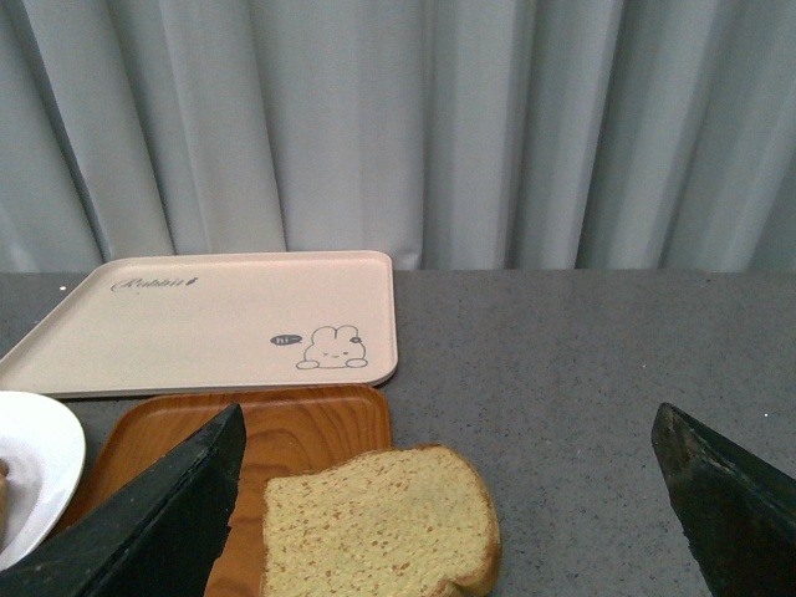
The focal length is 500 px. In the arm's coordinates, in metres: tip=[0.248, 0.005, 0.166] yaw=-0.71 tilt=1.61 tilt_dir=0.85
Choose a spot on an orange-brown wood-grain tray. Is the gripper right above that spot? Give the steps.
Orange-brown wood-grain tray: pixel (302, 429)
Going straight down, the gripper lands: below the image
Offset right in the image ~ -0.092 m
Offset up in the image ~ 0.230 m
Image right, in the arm's axes = (cos(yaw), sin(yaw)) = (cos(-0.71), sin(-0.71)) = (0.758, -0.652)
Image up, in the arm's axes = (-sin(yaw), cos(yaw)) = (0.652, 0.758)
Move = offset right * image right + offset up * image up = -0.092 * (0.758, -0.652) + 0.230 * (0.652, 0.758) = (0.080, 0.234) m
New position = tip + move = (0.248, 0.005) + (0.080, 0.234) = (0.328, 0.239) m
Distance to move = sqrt(0.080**2 + 0.234**2) = 0.247 m
Lined up (within 0.02 m)? 0.247 >= 0.02, so no
